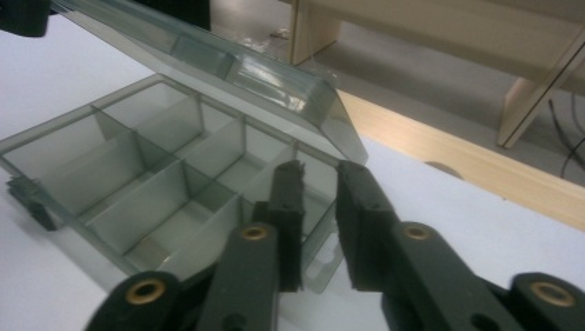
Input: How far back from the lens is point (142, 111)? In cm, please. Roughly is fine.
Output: 26
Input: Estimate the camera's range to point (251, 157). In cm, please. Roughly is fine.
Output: 25
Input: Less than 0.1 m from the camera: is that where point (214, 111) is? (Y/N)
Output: N.
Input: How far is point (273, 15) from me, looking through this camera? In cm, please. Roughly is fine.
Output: 239
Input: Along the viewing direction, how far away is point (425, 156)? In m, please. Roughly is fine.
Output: 0.32
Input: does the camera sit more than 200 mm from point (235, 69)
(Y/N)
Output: N.
